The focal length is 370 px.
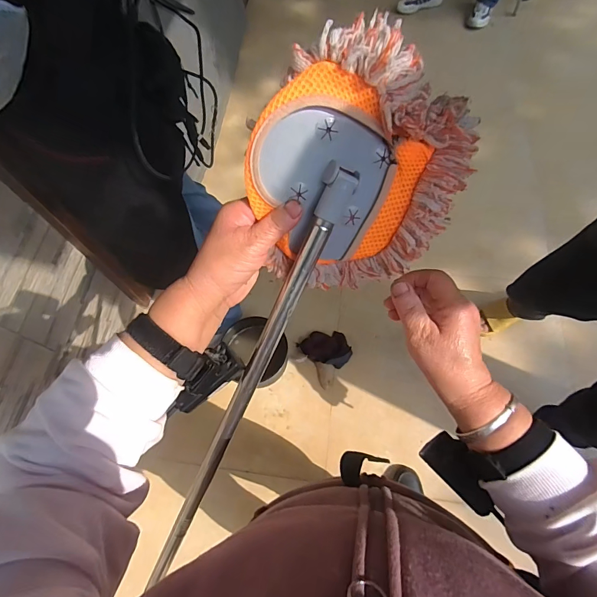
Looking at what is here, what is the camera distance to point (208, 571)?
214 mm

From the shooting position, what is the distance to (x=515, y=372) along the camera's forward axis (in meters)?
1.157

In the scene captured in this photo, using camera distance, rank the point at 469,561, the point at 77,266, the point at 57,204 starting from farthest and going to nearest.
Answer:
1. the point at 77,266
2. the point at 57,204
3. the point at 469,561

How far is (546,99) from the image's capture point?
4.651 ft

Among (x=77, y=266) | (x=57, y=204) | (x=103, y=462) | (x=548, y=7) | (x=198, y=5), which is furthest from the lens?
(x=548, y=7)

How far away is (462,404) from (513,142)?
152.9 cm

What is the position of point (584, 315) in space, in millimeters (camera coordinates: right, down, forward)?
(549, 32, 722)

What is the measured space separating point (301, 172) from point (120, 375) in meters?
0.209

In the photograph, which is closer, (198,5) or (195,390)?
(195,390)

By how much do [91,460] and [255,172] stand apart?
0.236 meters

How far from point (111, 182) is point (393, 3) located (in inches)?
76.35

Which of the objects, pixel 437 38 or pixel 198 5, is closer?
pixel 198 5

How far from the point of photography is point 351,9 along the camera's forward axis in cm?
193.8

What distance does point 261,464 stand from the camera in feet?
3.565

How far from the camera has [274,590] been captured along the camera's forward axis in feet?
0.618

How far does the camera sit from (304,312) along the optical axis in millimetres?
1219

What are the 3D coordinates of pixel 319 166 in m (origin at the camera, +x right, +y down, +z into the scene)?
(0.016, -0.103, 0.291)

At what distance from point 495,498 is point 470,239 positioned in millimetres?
1240

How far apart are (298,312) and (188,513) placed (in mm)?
835

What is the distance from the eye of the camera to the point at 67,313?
3.280ft

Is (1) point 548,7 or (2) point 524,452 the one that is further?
(1) point 548,7

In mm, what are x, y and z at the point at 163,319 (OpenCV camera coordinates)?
(-106, 17, 288)

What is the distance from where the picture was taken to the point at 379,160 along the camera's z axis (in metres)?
0.300
